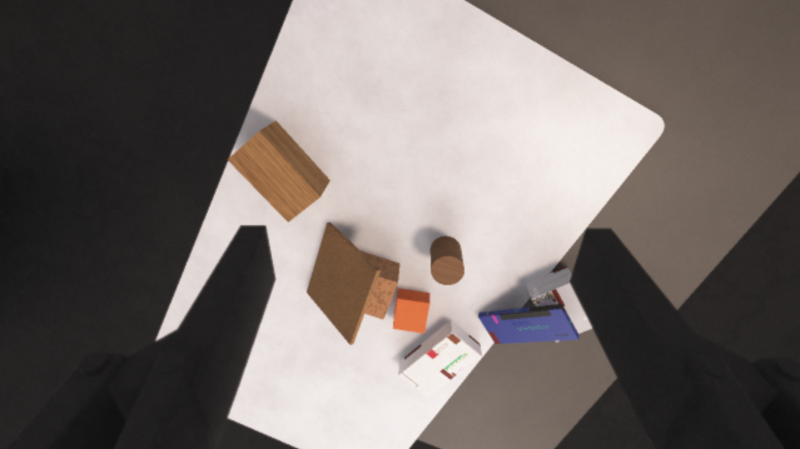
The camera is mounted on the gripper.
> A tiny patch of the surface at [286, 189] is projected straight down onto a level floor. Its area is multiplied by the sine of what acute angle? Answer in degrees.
90
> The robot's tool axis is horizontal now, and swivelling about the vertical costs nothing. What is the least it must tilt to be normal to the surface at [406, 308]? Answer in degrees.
90
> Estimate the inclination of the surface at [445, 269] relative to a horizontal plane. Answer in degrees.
0
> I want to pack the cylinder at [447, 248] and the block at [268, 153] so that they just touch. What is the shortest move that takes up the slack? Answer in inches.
5.0
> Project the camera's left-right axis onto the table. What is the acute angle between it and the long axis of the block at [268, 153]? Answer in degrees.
51
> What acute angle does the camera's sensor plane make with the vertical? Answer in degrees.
64
